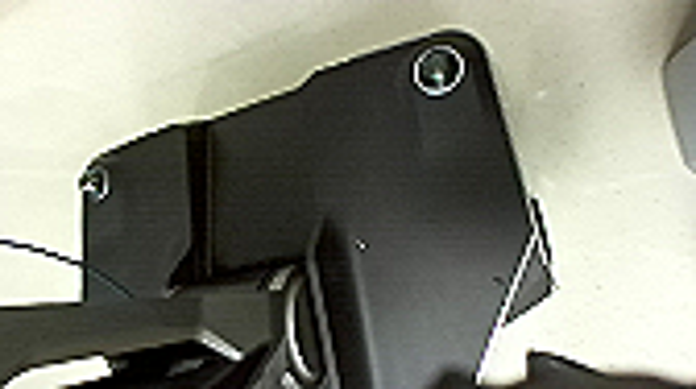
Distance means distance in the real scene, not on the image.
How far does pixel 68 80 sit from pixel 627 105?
4.135 feet

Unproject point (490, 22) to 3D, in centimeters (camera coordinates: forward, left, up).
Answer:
(65.2, -25.0, 29.9)

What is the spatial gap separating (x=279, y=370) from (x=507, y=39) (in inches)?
24.62

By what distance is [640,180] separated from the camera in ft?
1.90

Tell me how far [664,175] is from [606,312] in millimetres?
228

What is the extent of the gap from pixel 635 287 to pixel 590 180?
6.99 inches

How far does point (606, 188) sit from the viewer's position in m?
0.59

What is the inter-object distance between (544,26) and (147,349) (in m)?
0.72

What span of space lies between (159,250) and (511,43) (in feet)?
2.15

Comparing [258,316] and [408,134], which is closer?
[258,316]

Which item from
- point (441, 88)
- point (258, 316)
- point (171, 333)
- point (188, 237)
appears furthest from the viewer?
point (188, 237)

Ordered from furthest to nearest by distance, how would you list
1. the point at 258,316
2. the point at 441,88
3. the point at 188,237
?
the point at 188,237 > the point at 441,88 > the point at 258,316

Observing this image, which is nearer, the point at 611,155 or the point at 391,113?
the point at 391,113

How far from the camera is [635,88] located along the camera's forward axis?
587 mm

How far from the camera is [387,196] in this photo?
42.3cm

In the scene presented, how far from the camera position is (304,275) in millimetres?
385

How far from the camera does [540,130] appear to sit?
626 mm

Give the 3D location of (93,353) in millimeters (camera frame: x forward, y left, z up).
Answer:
(230, 157, -99)

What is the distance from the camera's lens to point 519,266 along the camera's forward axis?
0.37 meters

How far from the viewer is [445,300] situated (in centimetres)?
38.5

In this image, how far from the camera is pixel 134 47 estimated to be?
0.92 meters

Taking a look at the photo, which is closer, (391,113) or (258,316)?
(258,316)

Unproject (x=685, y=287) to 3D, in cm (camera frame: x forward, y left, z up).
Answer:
(55.6, -50.3, -14.0)
